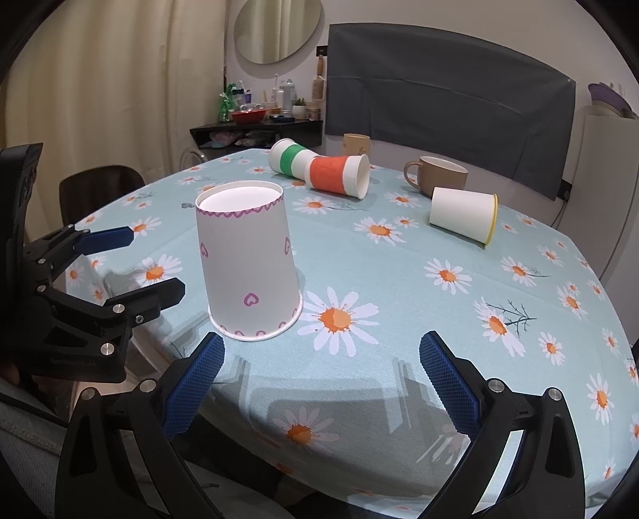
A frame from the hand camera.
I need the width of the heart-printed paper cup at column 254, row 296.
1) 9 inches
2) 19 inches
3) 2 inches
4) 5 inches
3
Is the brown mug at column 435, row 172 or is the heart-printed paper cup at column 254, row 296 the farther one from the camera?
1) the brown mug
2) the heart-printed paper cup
1
